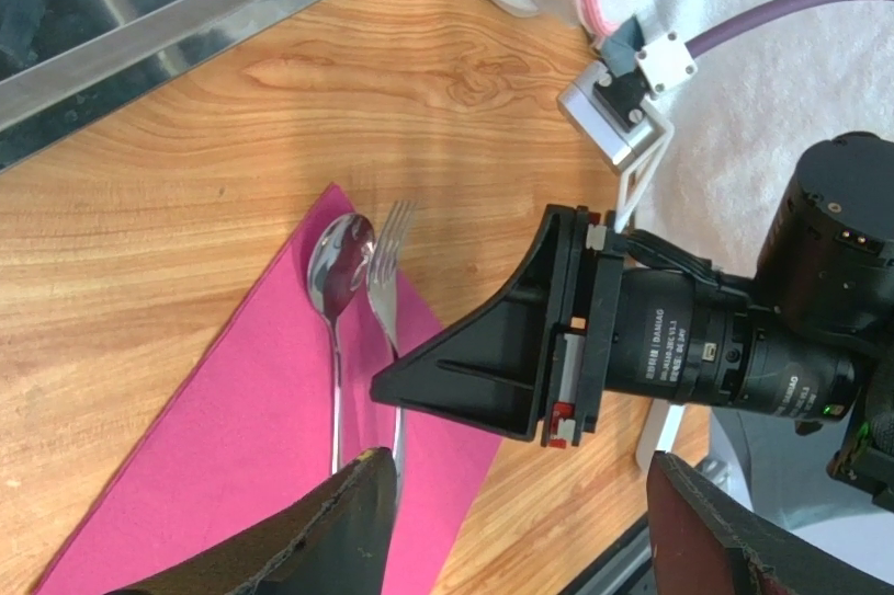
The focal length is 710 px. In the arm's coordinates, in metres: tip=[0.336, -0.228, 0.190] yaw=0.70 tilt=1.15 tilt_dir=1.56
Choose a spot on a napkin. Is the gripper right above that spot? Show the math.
Napkin: at (229, 460)
Spot straight below the gripper: (102, 392)
Offset right in the image ≈ 0.050 m
Offset up in the image ≈ -0.034 m
Image right, in the arm's axes = (cos(yaw), sin(yaw)) = (cos(0.70), sin(0.70)) = (0.765, 0.644)
Image up, in the arm's axes = (-sin(yaw), cos(yaw)) = (-0.644, 0.765)
Move = offset right * image right + offset up * image up = 0.050 * (0.765, 0.644) + (-0.034) * (-0.644, 0.765) = (0.060, 0.006) m
New position = tip + move = (0.336, -0.228) + (0.060, 0.006) = (0.396, -0.222) m
Distance to move = sqrt(0.060^2 + 0.006^2) = 0.060 m
Lined up (within 0.02 m)? 0.060 >= 0.02, so no
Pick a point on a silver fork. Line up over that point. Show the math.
Silver fork: at (405, 208)
Spot straight below the gripper: (102, 392)
Offset right in the image ≈ 0.152 m
Offset up in the image ≈ 0.079 m
Image right, in the arm's axes = (cos(yaw), sin(yaw)) = (cos(0.70), sin(0.70)) = (0.765, 0.644)
Image up, in the arm's axes = (-sin(yaw), cos(yaw)) = (-0.644, 0.765)
Move = offset right * image right + offset up * image up = 0.152 * (0.765, 0.644) + 0.079 * (-0.644, 0.765) = (0.065, 0.158) m
New position = tip + move = (0.336, -0.228) + (0.065, 0.158) = (0.401, -0.070) m
Distance to move = sqrt(0.065^2 + 0.158^2) = 0.171 m
Already lined up (within 0.02 m)? 0.171 >= 0.02, so no
